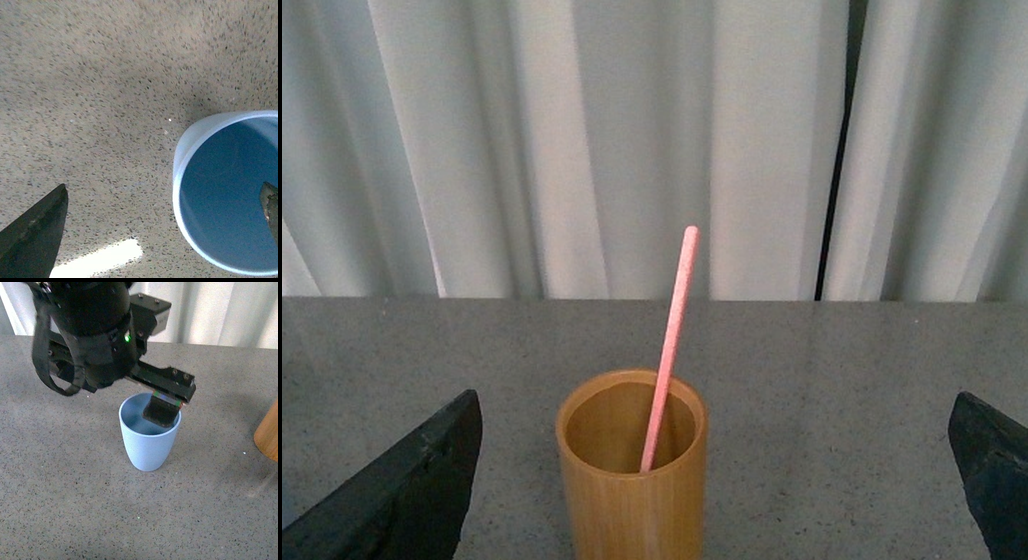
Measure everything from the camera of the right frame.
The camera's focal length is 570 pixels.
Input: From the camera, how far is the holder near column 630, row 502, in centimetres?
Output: 28 centimetres.
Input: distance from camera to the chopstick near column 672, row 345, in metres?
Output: 0.32 metres.
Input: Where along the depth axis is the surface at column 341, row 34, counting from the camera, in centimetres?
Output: 57 centimetres.
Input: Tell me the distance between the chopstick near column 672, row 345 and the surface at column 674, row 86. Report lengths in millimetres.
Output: 330 millimetres.
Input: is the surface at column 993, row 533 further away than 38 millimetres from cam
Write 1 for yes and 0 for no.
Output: 1
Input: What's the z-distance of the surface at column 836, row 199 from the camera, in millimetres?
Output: 608 millimetres.
